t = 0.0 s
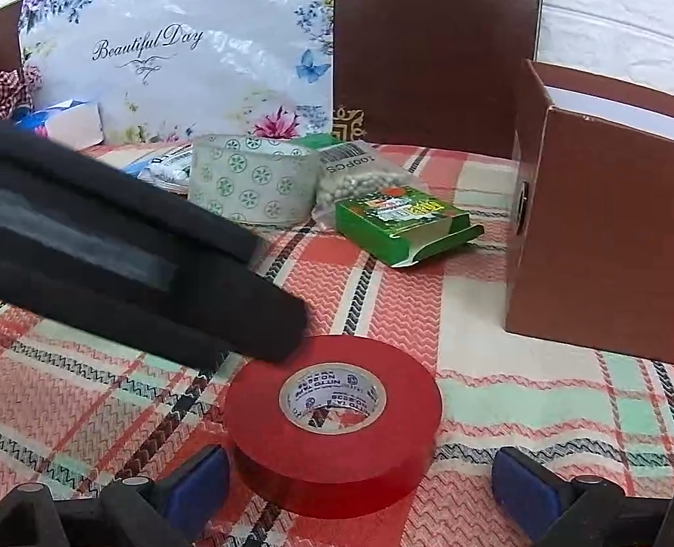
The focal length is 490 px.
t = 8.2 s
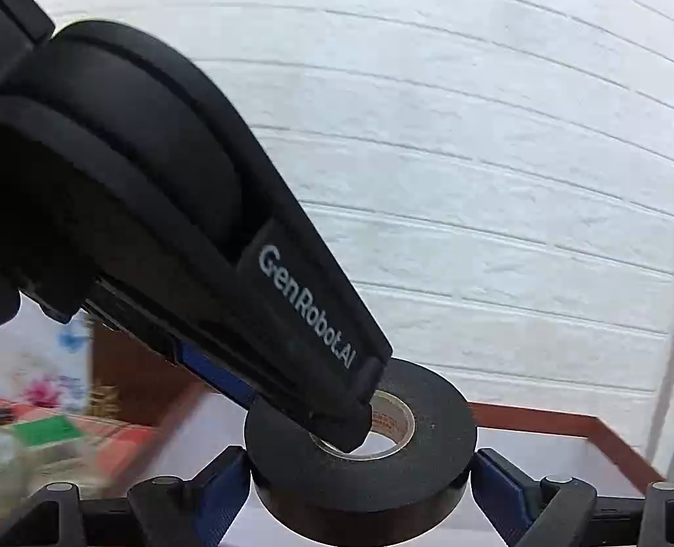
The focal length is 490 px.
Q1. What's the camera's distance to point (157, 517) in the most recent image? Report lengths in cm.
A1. about 7.3 centimeters

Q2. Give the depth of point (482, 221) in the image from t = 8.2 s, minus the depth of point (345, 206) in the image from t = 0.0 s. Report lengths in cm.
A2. 20.7 centimeters

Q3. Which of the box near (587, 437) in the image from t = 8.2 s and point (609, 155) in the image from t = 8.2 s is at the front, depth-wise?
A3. the box near (587, 437) in the image from t = 8.2 s

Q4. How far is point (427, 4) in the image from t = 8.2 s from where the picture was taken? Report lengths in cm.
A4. about 49.8 centimeters

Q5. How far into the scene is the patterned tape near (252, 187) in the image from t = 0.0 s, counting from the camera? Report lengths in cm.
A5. about 29.5 centimeters

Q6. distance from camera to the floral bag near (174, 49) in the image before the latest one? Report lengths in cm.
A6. about 51.5 centimeters

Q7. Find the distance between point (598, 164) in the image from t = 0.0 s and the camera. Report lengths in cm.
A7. about 16.2 centimeters

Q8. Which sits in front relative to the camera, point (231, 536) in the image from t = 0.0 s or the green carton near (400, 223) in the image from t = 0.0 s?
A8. point (231, 536) in the image from t = 0.0 s

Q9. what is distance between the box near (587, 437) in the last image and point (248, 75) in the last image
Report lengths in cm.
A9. about 47.8 centimeters

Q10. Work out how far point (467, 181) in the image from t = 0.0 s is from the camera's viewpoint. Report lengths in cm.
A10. about 38.0 centimeters

